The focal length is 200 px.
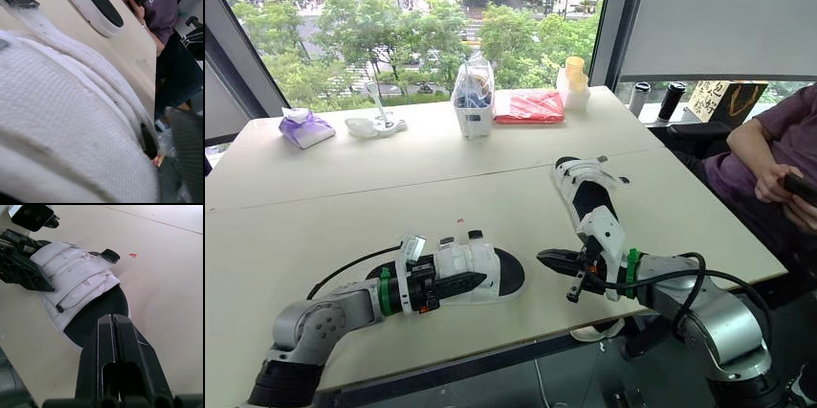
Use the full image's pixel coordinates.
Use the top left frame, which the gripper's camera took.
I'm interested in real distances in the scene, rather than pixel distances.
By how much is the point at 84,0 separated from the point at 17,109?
25.9 centimetres

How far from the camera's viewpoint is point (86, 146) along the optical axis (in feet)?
0.247

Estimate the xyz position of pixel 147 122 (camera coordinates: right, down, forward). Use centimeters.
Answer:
(2.4, 1.1, 10.5)

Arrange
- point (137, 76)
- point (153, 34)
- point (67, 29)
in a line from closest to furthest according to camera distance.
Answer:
point (67, 29) < point (137, 76) < point (153, 34)

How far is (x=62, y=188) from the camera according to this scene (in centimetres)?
6.4

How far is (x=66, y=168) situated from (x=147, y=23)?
1044 millimetres

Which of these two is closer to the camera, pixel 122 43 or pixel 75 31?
pixel 75 31

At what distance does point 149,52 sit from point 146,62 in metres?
0.109

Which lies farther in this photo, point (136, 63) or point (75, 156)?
point (136, 63)

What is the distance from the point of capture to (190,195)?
0.260 feet

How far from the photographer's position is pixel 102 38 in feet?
1.003

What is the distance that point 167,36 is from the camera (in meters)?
1.016

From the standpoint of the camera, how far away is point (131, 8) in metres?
0.788

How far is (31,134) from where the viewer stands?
64mm

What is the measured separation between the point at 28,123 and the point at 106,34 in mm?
274

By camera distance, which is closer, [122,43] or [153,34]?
[122,43]

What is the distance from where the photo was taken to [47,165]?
63 mm

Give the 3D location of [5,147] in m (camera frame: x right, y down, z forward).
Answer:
(-0.028, 0.013, 0.058)

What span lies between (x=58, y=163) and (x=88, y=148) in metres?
0.013

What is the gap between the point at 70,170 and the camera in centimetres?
6.8

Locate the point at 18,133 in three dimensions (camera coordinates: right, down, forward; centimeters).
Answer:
(-2.6, 1.0, 6.2)

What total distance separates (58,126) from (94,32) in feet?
0.820

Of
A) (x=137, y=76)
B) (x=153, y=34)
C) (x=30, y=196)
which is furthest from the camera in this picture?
(x=153, y=34)
